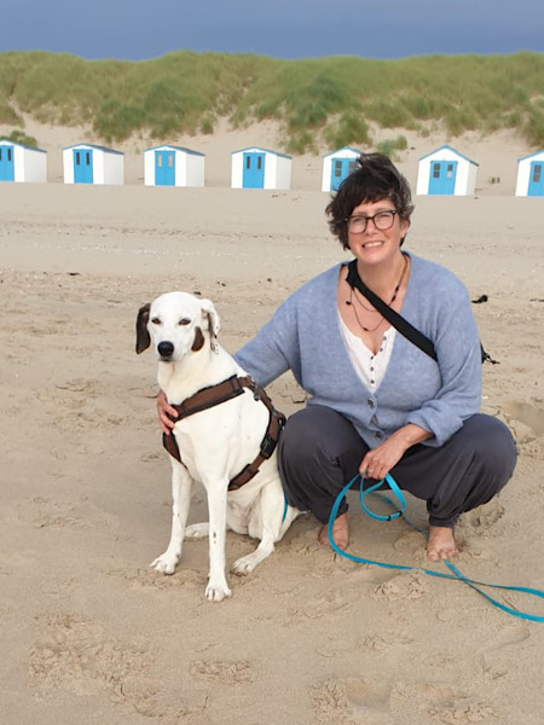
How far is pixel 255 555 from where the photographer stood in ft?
10.3

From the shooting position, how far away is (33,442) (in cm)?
431

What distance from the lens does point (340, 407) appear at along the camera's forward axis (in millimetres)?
3250

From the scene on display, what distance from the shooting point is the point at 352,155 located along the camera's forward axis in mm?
26375

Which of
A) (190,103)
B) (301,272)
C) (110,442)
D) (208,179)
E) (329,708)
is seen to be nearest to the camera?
(329,708)

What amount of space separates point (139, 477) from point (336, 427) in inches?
53.6

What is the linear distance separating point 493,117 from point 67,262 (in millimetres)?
31868

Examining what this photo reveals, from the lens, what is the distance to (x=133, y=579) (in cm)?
297

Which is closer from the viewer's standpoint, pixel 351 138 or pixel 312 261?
pixel 312 261

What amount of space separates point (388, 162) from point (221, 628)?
2.04m

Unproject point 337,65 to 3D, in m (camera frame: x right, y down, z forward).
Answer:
(4.04, -18.20, 43.94)

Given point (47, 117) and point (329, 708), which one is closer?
point (329, 708)

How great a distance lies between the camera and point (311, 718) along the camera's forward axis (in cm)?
221

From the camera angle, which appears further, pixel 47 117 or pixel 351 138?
pixel 47 117

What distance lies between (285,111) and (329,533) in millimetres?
38449

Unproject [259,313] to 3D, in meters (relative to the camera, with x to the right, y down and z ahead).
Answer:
(-0.14, -0.54, 7.84)

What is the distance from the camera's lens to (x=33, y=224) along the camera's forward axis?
50.4ft

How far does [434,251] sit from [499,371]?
7053 millimetres

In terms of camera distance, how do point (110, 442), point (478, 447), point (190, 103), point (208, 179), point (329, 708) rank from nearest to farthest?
point (329, 708), point (478, 447), point (110, 442), point (208, 179), point (190, 103)

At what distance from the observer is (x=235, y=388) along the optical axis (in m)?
2.90

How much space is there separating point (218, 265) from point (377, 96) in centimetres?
3208

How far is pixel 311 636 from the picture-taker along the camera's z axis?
2635 mm

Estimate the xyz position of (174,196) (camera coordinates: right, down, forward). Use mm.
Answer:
(-2686, -4588, 19781)
